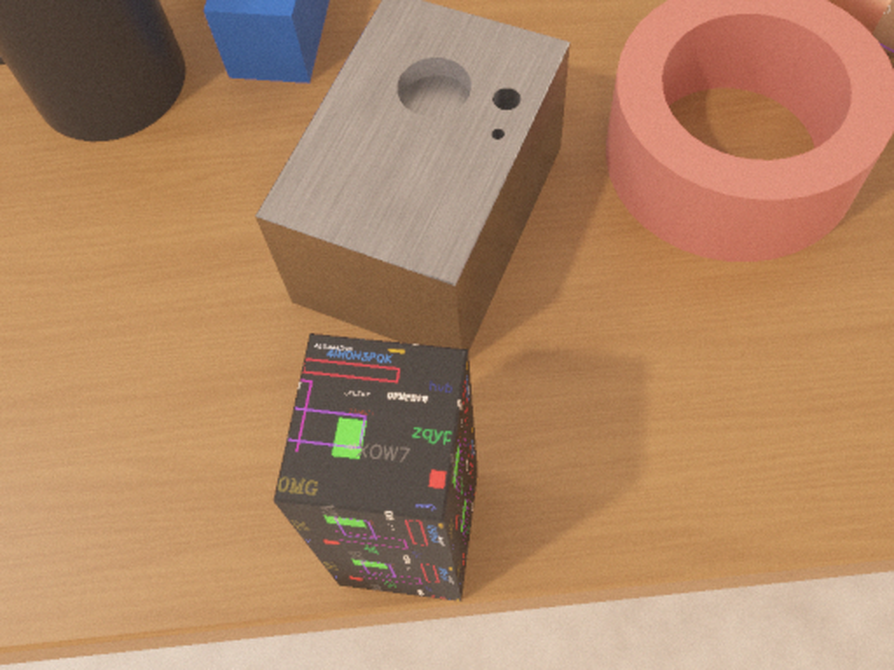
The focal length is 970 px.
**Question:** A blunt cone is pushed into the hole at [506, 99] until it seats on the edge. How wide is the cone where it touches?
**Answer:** 0.011 m

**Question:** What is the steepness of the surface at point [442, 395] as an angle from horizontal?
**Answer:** 0°

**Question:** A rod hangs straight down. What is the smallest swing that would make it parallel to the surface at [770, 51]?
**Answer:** 0°

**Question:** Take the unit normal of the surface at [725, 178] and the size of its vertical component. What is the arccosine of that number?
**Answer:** 0°

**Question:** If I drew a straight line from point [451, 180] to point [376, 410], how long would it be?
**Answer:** 0.121 m

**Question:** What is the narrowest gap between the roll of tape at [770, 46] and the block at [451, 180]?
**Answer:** 0.021 m

